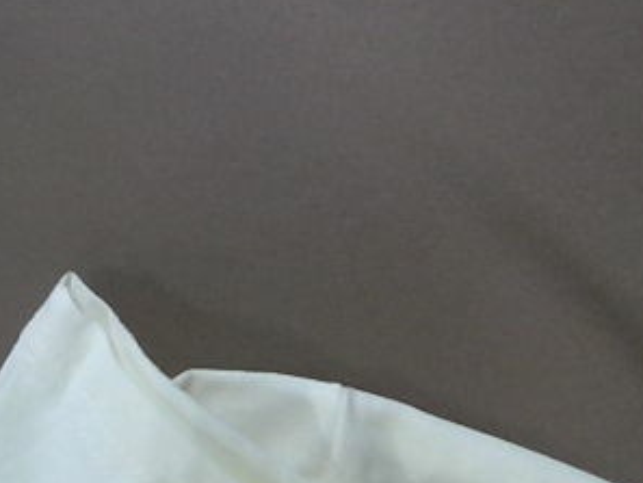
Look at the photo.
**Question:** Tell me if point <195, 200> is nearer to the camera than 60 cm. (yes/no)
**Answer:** yes

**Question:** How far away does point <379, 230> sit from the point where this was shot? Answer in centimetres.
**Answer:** 24 cm

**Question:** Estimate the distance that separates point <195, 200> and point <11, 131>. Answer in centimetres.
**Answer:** 5 cm

